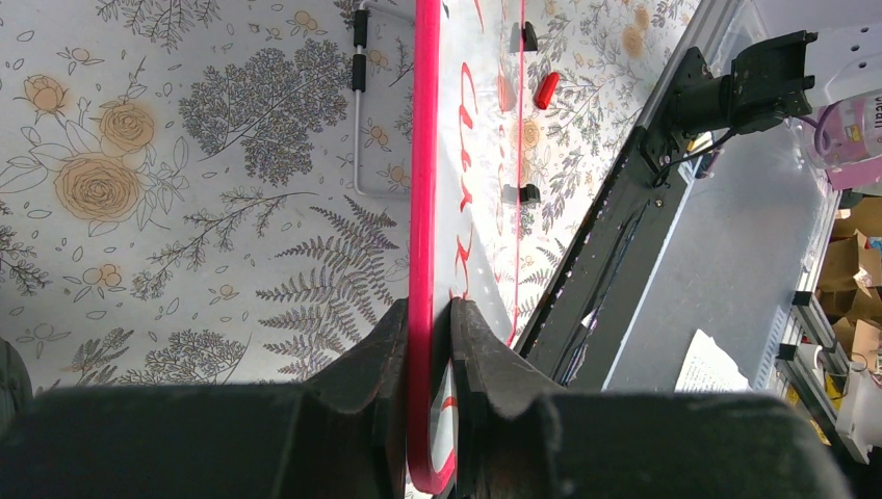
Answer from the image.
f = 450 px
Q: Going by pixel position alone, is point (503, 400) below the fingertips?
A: yes
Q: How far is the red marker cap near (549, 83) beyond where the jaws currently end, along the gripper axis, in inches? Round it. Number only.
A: 13
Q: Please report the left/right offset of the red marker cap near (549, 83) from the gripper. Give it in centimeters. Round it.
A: right 11
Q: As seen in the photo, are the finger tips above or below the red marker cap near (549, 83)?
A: below
